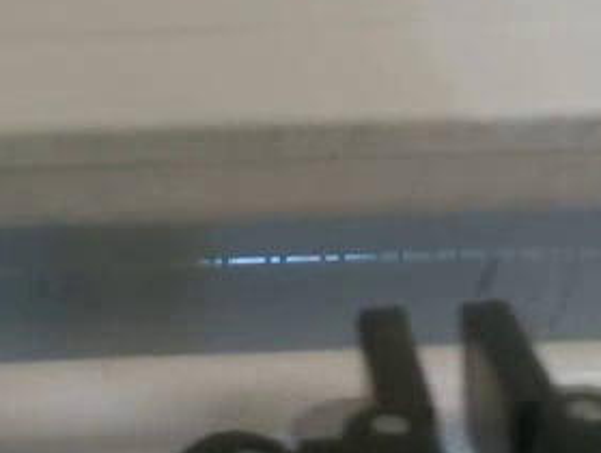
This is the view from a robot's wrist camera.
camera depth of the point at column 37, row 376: 0.245m
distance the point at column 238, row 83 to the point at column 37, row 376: 0.069m
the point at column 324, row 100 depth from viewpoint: 0.256m
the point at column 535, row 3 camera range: 0.268m
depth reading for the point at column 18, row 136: 0.249m
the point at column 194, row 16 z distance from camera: 0.259m
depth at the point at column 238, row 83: 0.255m
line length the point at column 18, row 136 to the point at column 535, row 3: 0.108m
